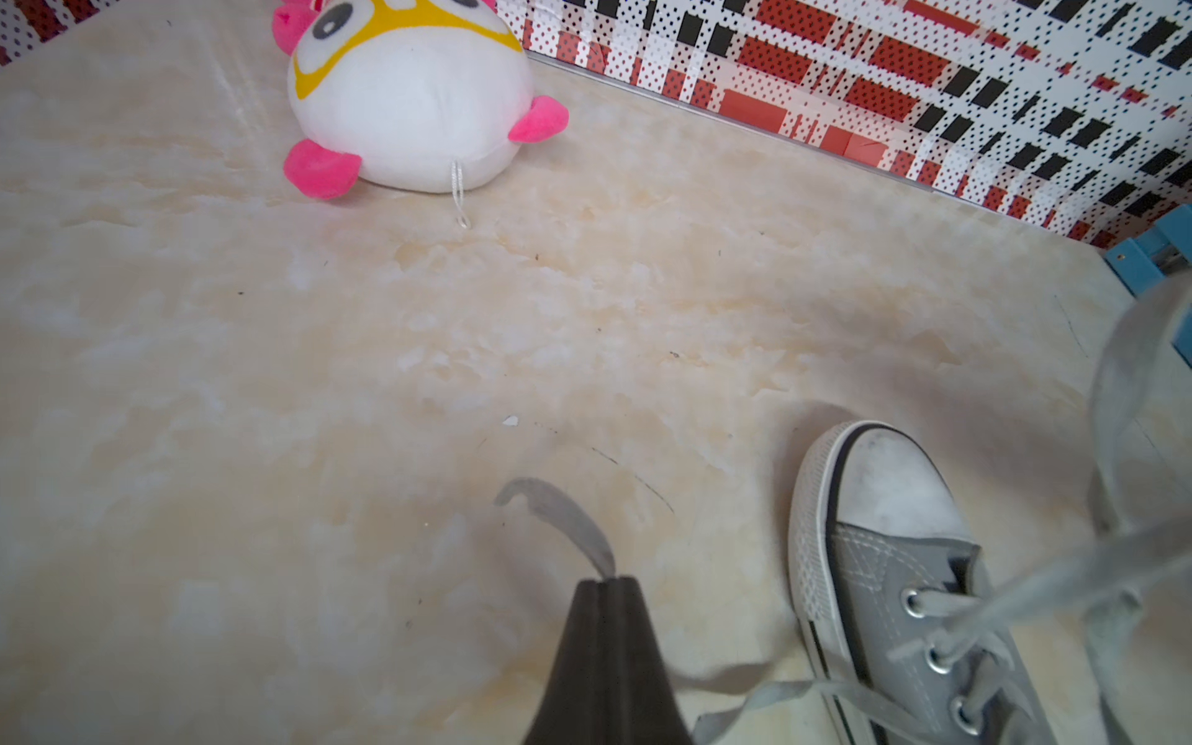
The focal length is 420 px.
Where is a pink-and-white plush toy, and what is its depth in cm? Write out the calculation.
Location: (413, 97)
Endpoints: (290, 103), (559, 103)
Apparent size = 559 − 290 = 269 px
Actual size ≈ 13.7 cm
Depth = focal length × actual size / apparent size = 420 × 13.7 / 269 = 21.4 cm
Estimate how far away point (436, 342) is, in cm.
21.1
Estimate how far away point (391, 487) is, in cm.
17.4
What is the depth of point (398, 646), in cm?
15.0
